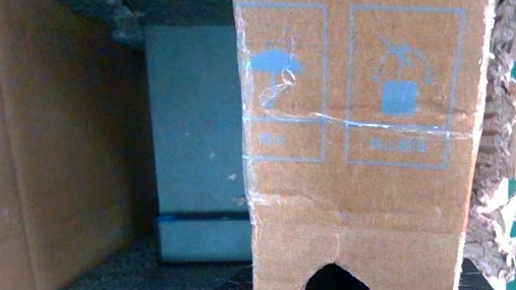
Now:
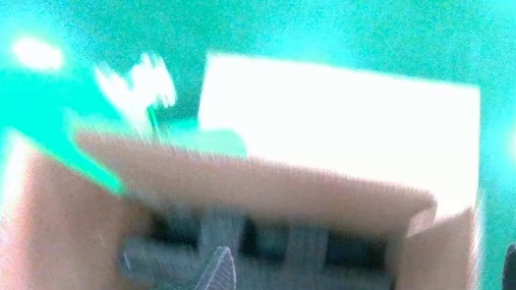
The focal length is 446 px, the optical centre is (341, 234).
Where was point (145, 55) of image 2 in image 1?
out of view
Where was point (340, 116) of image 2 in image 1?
out of view
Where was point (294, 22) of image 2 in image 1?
out of view
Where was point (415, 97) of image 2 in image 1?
out of view
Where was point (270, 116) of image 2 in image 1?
out of view
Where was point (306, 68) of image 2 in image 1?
out of view
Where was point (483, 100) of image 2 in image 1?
out of view
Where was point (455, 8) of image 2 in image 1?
out of view
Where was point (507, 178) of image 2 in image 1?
out of view
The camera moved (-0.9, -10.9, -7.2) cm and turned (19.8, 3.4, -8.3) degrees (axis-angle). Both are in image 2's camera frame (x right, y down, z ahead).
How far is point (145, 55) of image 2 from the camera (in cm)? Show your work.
Same point in image 1: out of view, so can't triangulate
Depth ~ 46.0 cm
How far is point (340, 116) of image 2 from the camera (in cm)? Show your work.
Same point in image 1: out of view, so can't triangulate
Depth ~ 47.5 cm
